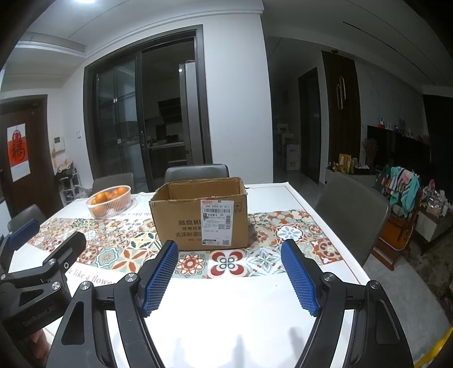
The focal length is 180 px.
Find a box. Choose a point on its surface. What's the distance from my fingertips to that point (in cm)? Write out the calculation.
Where the fingertips would meet: at (230, 243), depth ~ 12.9 cm
Box: at (177, 205), depth ~ 38.0 cm
Ahead = object depth - fingertip depth = 38.0 - 12.9 = 25.1 cm
Right of the fingertips ~ -11.8 cm
Down from the fingertips ~ -1.4 cm
Distance = sqrt(ahead**2 + right**2 + down**2) = sqrt(25.1**2 + (-11.8)**2 + (-1.4)**2) = 27.8 cm
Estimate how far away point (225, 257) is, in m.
0.41
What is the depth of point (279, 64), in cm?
287.1
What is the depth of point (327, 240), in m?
0.42
